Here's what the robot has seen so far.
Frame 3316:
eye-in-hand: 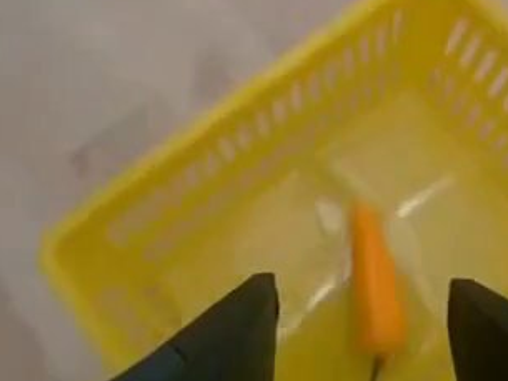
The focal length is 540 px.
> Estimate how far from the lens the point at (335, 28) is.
Its depth is about 159 mm.
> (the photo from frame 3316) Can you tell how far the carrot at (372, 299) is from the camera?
That's 174 mm.
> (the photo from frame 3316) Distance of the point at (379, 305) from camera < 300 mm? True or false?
true
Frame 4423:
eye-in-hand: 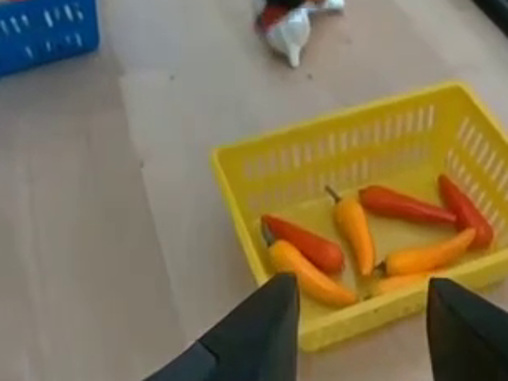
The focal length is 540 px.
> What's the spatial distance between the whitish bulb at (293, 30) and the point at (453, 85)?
Best guess: 142 mm.
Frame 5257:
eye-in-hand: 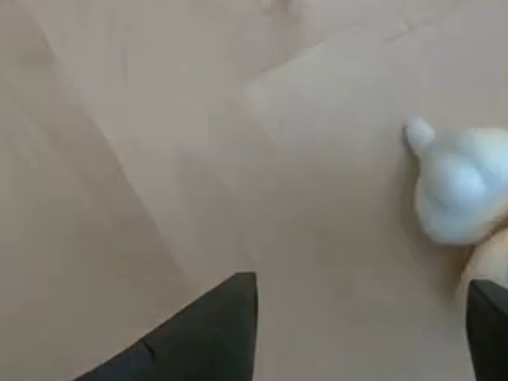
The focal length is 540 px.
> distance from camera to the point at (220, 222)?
The point at (220, 222) sits about 179 mm away.
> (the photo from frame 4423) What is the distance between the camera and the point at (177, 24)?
Depth: 446 mm.
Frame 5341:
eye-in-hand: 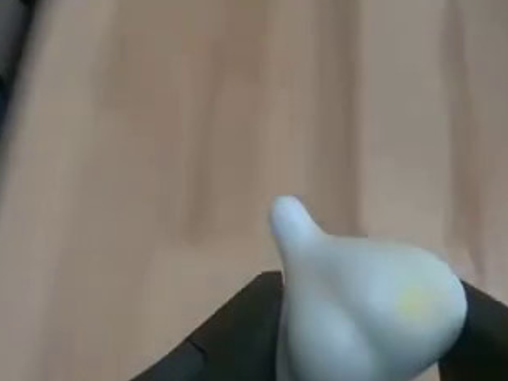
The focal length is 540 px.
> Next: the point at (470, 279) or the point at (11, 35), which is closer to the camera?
The point at (470, 279) is closer.
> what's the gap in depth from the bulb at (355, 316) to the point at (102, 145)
That's about 191 mm.
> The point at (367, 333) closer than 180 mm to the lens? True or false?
true
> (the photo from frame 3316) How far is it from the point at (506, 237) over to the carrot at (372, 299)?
My estimate is 58 mm.
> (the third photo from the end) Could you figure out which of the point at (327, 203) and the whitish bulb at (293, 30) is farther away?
It's the whitish bulb at (293, 30).
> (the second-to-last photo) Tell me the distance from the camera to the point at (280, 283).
Looks like 178 mm.
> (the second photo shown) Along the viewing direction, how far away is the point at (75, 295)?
I'd say 297 mm.
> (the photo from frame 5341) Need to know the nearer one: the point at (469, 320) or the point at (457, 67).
The point at (469, 320), by the look of it.
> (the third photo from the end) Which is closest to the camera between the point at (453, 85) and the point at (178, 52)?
The point at (453, 85) sits closer.
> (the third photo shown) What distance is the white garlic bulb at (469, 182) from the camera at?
Roughly 139 mm from the viewpoint.
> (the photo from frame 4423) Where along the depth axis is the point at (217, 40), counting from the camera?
The depth is 430 mm.
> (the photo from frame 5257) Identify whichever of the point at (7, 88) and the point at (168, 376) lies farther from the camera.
My answer is the point at (7, 88).
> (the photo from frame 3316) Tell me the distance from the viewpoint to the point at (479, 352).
The point at (479, 352) sits about 86 mm away.
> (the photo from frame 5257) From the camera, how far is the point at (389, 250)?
The depth is 173 mm.
